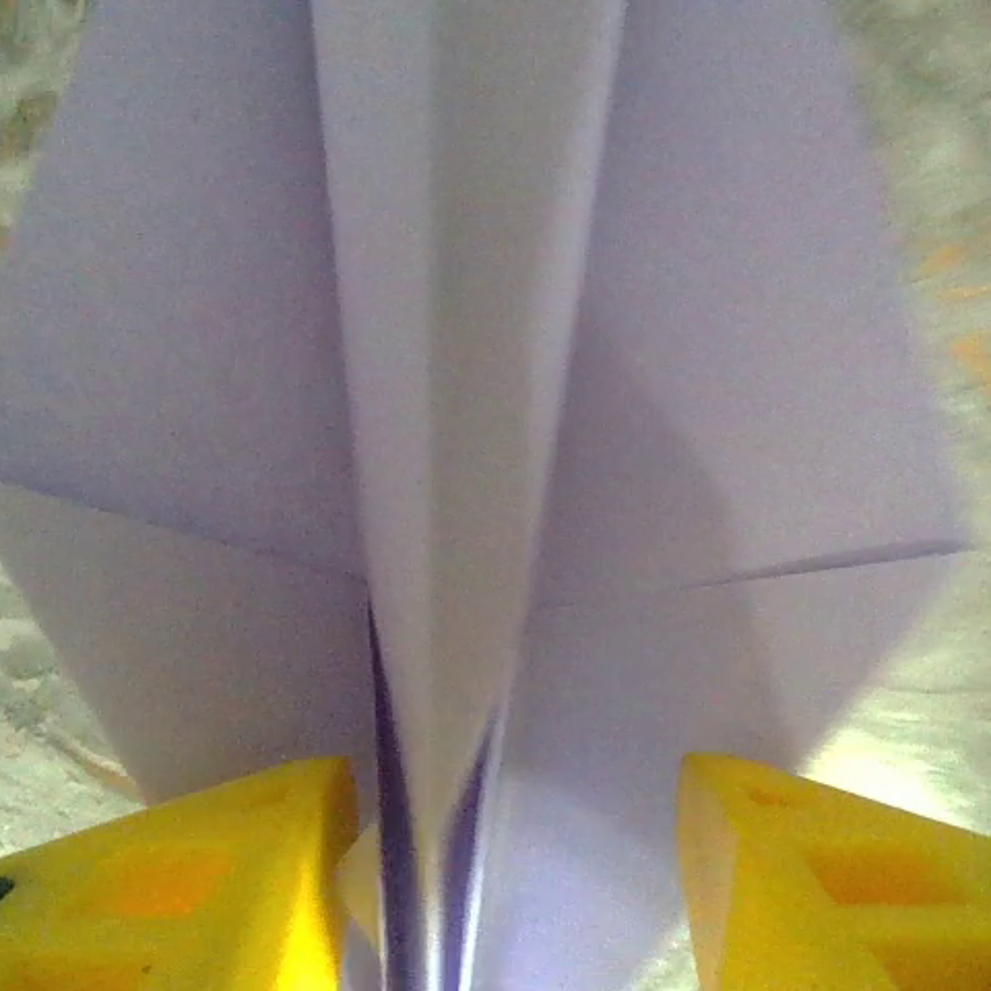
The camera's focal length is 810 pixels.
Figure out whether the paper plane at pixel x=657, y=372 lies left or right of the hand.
Right.
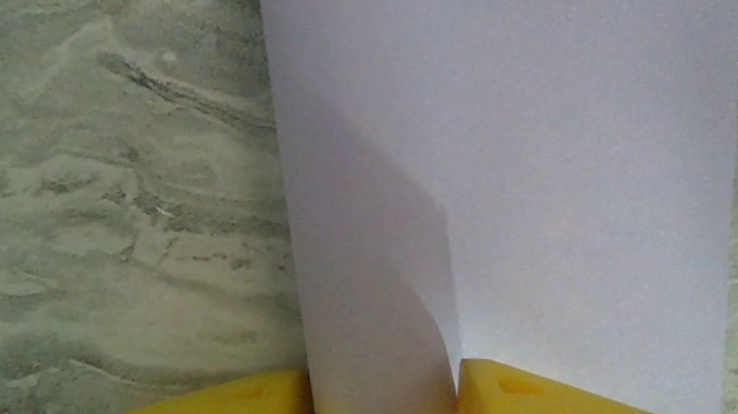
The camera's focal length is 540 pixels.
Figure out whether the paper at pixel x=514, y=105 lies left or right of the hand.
Right.
